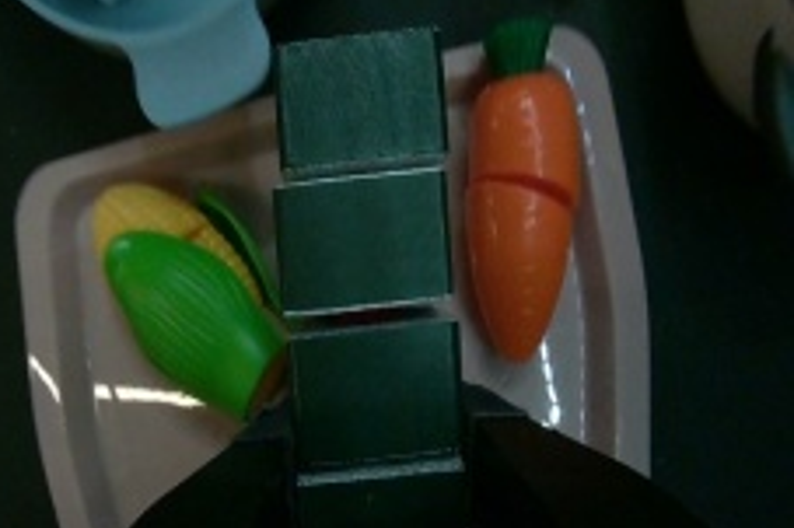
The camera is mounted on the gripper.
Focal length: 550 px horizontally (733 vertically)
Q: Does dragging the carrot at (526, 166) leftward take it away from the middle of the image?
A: no
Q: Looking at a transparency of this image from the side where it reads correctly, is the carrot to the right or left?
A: right
